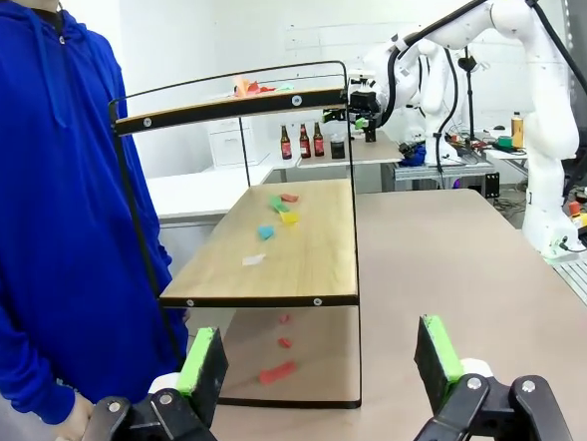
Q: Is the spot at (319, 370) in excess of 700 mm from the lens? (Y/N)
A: N
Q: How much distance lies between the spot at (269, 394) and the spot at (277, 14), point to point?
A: 3175 mm
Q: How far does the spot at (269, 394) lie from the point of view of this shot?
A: 413 mm
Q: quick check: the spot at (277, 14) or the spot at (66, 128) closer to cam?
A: The spot at (66, 128)
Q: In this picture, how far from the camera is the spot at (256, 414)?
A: 384 mm
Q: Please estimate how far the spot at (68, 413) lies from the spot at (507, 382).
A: 623 mm
